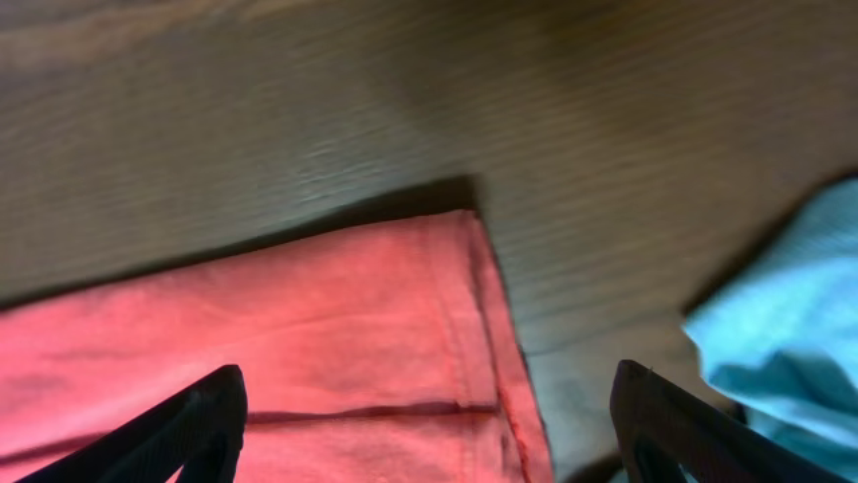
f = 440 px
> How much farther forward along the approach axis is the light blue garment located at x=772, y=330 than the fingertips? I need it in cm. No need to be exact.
7
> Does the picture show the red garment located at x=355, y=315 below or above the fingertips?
above
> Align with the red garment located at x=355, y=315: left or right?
left
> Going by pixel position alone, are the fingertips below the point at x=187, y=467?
no
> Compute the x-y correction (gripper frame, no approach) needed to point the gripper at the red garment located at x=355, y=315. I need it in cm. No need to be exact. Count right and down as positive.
-3, +4
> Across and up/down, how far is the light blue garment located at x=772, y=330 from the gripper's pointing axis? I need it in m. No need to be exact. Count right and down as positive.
+0.14, +0.04
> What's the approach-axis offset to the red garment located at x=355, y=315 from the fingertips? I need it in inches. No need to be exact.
4
